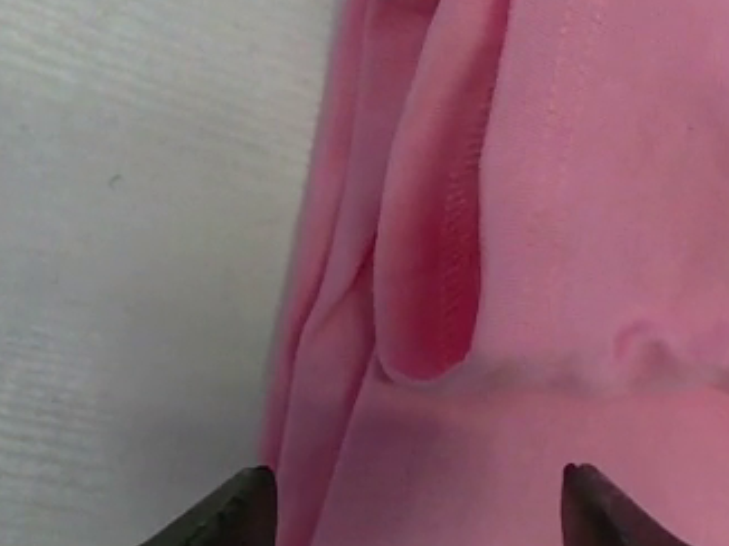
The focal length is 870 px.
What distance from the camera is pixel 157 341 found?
0.167 meters

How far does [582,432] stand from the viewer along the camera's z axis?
18.2cm

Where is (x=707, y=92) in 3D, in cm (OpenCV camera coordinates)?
(6.1, -3.2, 15.1)

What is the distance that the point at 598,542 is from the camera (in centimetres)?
11.0

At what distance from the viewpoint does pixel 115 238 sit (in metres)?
0.164

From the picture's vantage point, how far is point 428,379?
158 millimetres

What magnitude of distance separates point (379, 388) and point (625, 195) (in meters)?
0.059

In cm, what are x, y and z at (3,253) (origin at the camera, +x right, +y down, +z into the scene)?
(-6.3, -0.3, 16.1)

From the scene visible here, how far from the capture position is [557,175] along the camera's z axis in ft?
0.471

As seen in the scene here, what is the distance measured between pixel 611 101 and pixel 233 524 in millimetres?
90

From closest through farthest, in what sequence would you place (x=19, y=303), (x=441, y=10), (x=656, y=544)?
(x=656, y=544), (x=441, y=10), (x=19, y=303)

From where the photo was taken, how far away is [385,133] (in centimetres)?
15.4

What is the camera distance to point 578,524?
128 mm

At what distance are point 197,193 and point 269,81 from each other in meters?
0.024

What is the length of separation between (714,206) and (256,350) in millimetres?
90

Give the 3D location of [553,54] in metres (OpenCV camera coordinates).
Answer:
(0.030, -0.035, 0.140)

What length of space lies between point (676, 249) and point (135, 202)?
3.90 inches

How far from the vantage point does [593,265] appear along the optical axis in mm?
150

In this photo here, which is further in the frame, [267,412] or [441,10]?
[267,412]

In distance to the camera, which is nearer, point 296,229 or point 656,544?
point 656,544

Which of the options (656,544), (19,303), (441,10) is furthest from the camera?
(19,303)

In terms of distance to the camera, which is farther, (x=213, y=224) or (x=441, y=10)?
(x=213, y=224)
